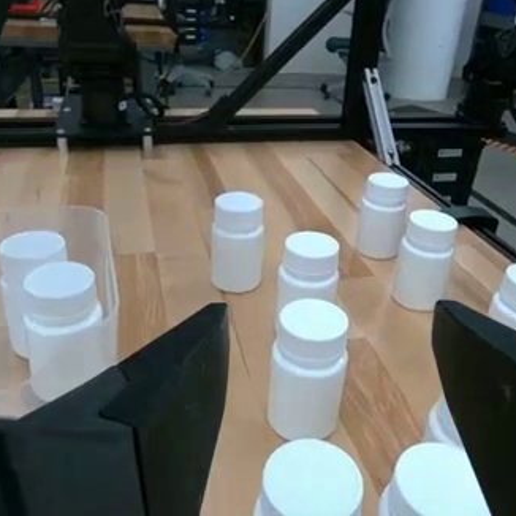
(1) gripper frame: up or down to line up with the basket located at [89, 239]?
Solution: Down
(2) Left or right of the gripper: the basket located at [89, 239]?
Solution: Left
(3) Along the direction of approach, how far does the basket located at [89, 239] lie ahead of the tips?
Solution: 8.5 inches
